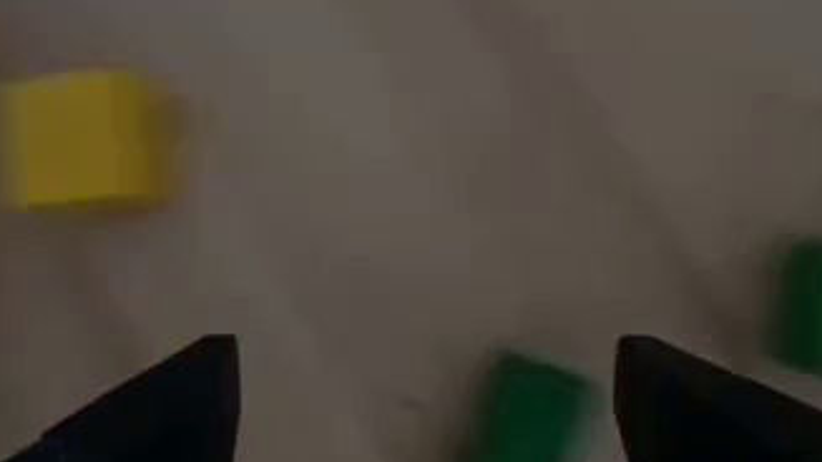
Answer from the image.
You're looking through the wrist camera. How would you move to aim straight at the small green block at (536,400) (centimetres)? Return JSON. Use signs: + is right and up.

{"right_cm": 3.3, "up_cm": -5.3}

How far off are the gripper fingertips from the yellow cube at (84,131) (centimetres)? Return JSON.

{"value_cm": 11.8}

With 13 cm more along my pointing direction, would I still be short of the small green block at (536,400)? Return JSON.

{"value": false}

